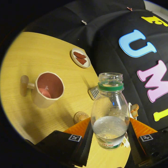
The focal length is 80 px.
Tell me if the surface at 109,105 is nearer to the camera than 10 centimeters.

yes

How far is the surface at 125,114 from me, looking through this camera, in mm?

78 millimeters

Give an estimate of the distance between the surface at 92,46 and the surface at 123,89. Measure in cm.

65.3 centimeters

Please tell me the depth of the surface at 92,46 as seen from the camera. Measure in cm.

78.9 centimeters

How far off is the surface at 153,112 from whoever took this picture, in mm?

438 millimeters

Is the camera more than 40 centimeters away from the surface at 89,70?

yes

